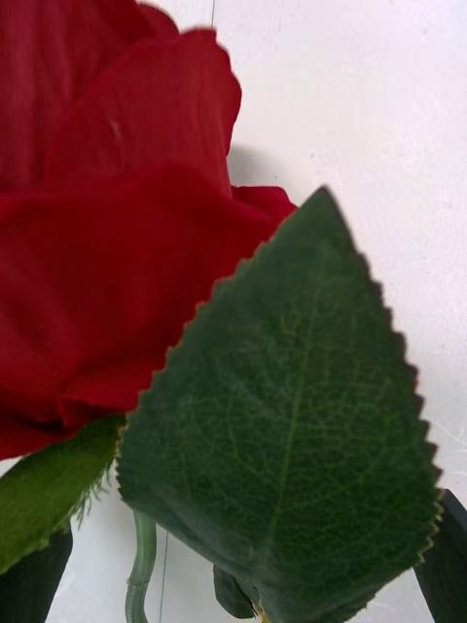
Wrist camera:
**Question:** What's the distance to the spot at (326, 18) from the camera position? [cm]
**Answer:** About 9.5 cm.

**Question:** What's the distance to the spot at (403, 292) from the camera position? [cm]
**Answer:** About 10.6 cm.

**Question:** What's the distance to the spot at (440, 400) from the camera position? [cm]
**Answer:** About 11.1 cm.

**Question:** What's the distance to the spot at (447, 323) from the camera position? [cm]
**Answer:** About 10.6 cm.

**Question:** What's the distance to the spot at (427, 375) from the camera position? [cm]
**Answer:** About 11.0 cm.

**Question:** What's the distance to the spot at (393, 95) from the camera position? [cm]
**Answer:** About 9.7 cm.

